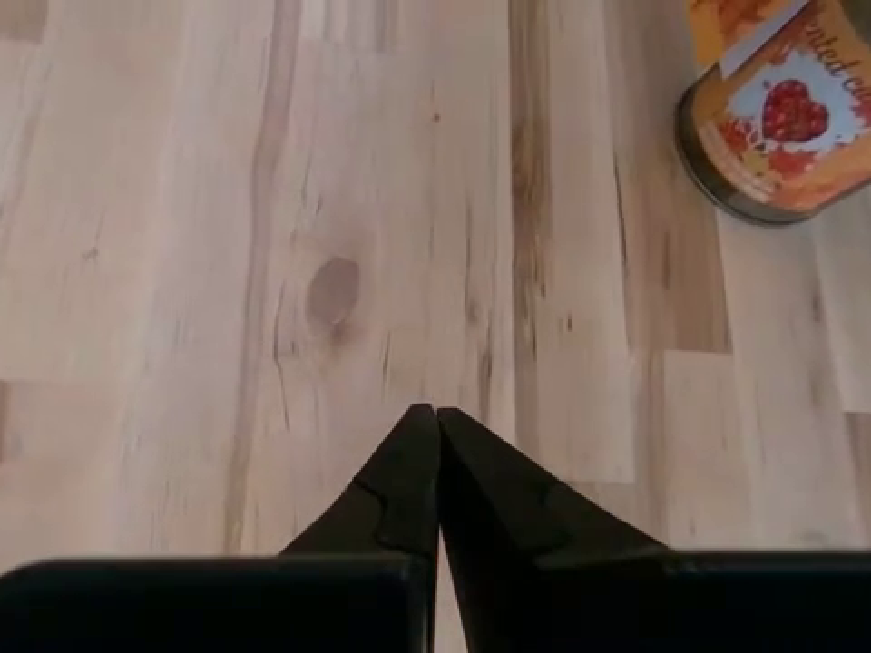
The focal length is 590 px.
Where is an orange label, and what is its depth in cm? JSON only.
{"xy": [815, 118], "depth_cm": 19.1}
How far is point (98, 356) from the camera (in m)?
0.188
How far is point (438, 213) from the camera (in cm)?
22.0
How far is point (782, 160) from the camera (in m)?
0.208
